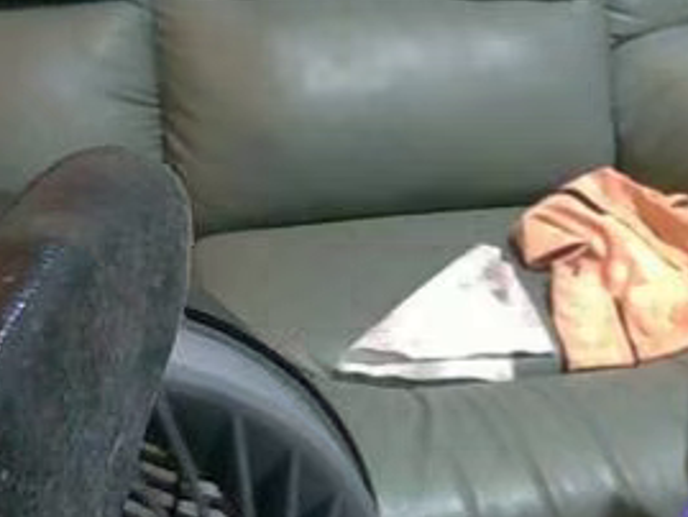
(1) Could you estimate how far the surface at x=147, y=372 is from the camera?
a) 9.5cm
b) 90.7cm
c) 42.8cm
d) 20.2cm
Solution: a
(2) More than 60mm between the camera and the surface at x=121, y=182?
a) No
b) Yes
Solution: b
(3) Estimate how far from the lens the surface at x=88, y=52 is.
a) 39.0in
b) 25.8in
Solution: a
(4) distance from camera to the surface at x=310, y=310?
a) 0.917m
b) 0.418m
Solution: a
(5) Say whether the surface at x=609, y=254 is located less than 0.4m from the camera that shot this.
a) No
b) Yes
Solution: a
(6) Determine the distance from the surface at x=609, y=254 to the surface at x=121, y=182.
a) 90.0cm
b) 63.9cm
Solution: a
